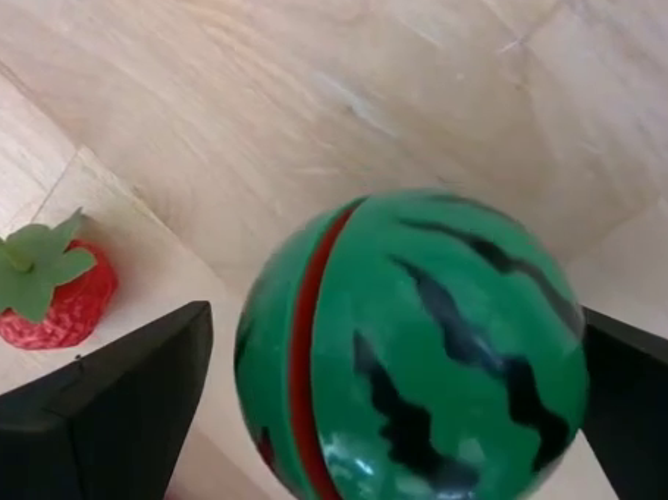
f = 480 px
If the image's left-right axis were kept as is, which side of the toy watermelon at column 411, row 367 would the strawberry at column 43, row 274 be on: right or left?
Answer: Left.
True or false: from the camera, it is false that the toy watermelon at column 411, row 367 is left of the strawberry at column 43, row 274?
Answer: True.
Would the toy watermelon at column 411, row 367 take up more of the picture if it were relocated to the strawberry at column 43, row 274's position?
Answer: No.
